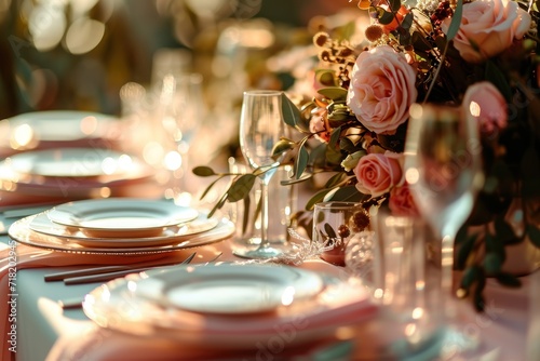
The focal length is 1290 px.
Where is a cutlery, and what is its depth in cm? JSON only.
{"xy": [118, 273], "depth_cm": 154.0}
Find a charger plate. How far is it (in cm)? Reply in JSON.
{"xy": [230, 326], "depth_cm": 120.2}
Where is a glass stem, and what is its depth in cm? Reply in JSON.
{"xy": [447, 272], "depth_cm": 125.1}
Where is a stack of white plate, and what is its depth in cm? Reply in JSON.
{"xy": [121, 226], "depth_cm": 167.8}
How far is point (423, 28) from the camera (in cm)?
156.3
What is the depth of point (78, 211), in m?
1.74
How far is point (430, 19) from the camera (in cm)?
154.1
